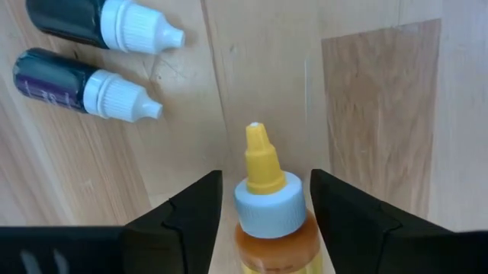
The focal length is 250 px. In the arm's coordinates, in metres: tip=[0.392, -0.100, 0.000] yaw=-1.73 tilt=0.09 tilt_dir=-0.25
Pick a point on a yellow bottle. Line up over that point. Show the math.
Yellow bottle: pixel (266, 221)
Where the gripper would land: (268, 182)
Gap right in the picture: about -0.002 m
Gap up in the picture: about -0.005 m
Picture right, in the arm's axes = (cos(yaw), sin(yaw)) = (cos(-1.73), sin(-1.73)) = (-0.159, -0.987)
Picture up, in the arm's axes = (-sin(yaw), cos(yaw)) = (0.987, -0.159)
Move = gap right * picture right + gap up * picture up = -0.002 * (-0.159, -0.987) + (-0.005) * (0.987, -0.159) = (-0.005, 0.003) m
Goal = tip + move = (0.392, -0.100) + (-0.005, 0.003) = (0.387, -0.097) m
Length of the move = sqrt((-0.005)^2 + 0.003^2) = 0.006 m
Lined up before moving (within 0.02 m)? 0.006 < 0.02, so yes
